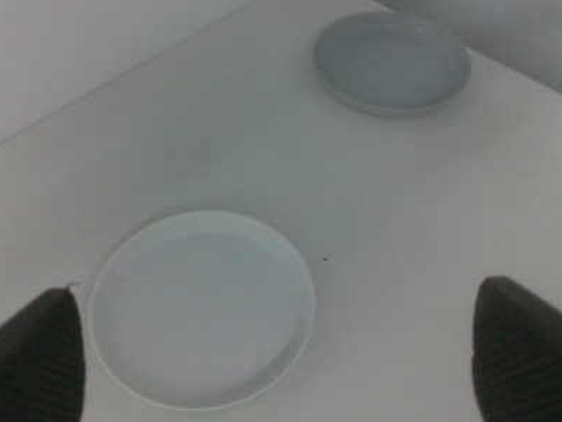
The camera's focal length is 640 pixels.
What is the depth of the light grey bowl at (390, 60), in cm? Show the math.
Actual span ≈ 18.1 cm
Edge pixels: (314, 63), (470, 63)
Span in the image = 470 - 314 = 156 px
Distance = focal length * actual span / span in the image = 640 * 18.1 / 156 = 74.3 cm
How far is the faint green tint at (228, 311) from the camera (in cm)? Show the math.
Actual span ≈ 19.5 cm
Edge pixels: (88, 311), (315, 311)
Span in the image = 315 - 88 = 227 px
Distance = focal length * actual span / span in the image = 640 * 19.5 / 227 = 55.0 cm
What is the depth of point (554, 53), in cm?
85.9
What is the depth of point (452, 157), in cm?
67.0
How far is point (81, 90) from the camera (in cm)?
73.5
